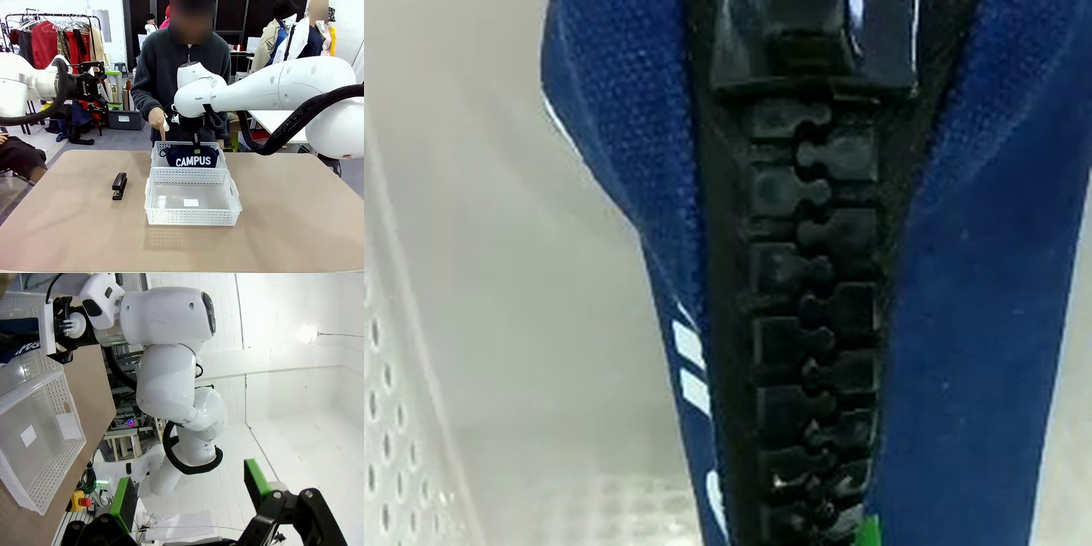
**In this picture, how far from the camera is the pouch near (x=1003, y=189)?**
105 millimeters

**Any idea how far the surface at (x=437, y=111) is from the pouch near (x=1003, y=189)?**
138 millimeters

**i need the depth for the surface at (x=550, y=167)**
210 millimeters

**Work out how far the surface at (x=473, y=196) is from the surface at (x=586, y=77).**
122 millimeters

**Of the surface at (x=1045, y=497) and the surface at (x=586, y=77), which lies nearer to the camera?**
The surface at (x=586, y=77)

**Say the depth of the surface at (x=437, y=111).**
202 millimeters

**closest to cam between the surface at (x=473, y=196) and the surface at (x=874, y=365)?**
The surface at (x=874, y=365)

